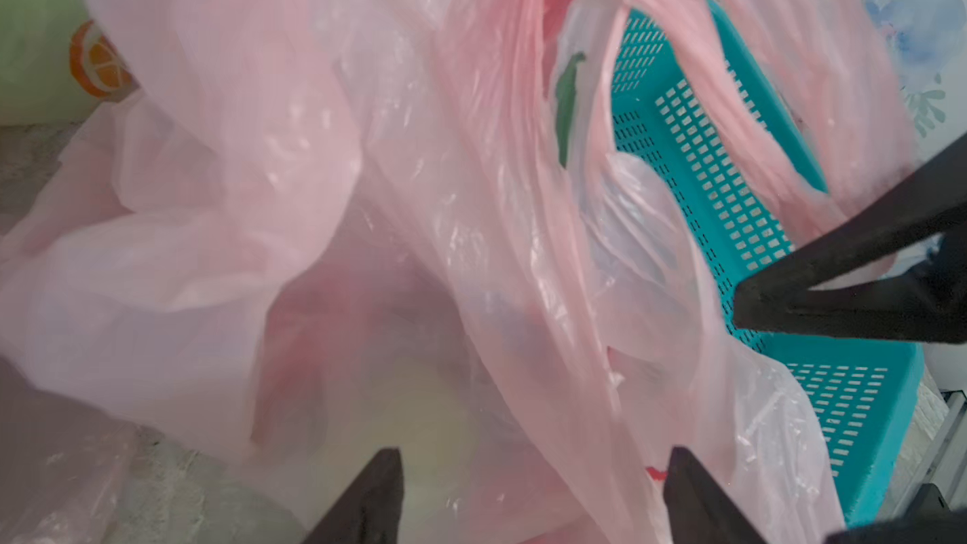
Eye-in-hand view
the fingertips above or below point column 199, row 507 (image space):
above
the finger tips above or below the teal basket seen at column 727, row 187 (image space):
below
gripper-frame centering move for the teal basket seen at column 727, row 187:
18.7 cm to the right; 9.8 cm down
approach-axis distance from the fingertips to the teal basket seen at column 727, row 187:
34.4 cm
